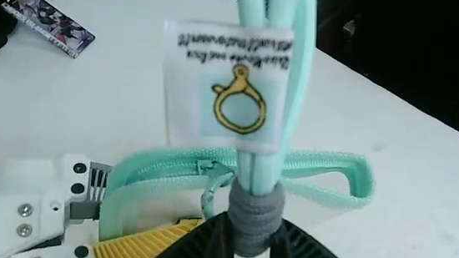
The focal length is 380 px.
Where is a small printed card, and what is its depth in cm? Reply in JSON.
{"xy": [52, 20], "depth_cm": 46.4}
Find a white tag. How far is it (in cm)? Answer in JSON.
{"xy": [228, 87], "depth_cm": 9.3}
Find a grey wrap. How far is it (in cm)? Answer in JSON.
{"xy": [254, 212], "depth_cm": 12.1}
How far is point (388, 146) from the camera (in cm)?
46.0
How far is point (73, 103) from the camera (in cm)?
42.4
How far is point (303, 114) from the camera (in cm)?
46.8
